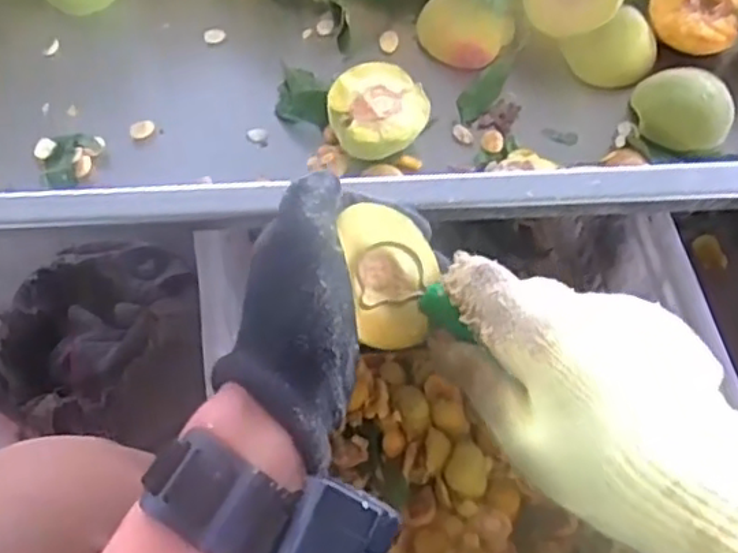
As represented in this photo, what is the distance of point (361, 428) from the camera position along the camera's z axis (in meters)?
0.658

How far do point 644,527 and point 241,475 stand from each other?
0.148 meters

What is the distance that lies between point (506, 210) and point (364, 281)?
10.6 centimetres

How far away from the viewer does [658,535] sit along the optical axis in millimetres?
279

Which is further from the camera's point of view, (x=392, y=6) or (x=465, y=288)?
(x=392, y=6)

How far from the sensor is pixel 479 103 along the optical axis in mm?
508

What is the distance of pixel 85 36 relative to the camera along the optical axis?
0.555 metres

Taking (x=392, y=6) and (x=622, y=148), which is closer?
(x=622, y=148)

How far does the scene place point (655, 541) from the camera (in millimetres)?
281

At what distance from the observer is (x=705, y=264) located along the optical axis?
92.3 centimetres

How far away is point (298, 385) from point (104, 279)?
546mm

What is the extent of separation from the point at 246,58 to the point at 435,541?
1.335ft

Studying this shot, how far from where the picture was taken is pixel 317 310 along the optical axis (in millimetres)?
305

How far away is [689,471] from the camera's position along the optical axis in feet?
0.921

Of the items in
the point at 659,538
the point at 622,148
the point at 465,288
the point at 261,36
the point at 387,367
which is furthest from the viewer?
the point at 387,367

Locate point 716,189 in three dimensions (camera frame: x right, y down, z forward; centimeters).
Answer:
(18.5, -4.7, 42.1)

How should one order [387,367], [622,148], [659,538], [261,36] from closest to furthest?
[659,538] < [622,148] < [261,36] < [387,367]

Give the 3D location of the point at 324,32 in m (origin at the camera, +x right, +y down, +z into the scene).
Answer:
(-0.031, -0.170, 0.540)

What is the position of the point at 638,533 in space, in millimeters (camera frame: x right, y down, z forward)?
(98, 93, 285)

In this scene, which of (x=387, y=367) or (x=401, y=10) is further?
(x=387, y=367)

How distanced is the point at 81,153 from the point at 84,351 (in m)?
0.277

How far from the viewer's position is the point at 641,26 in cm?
49.5

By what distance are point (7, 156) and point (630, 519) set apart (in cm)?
42.5
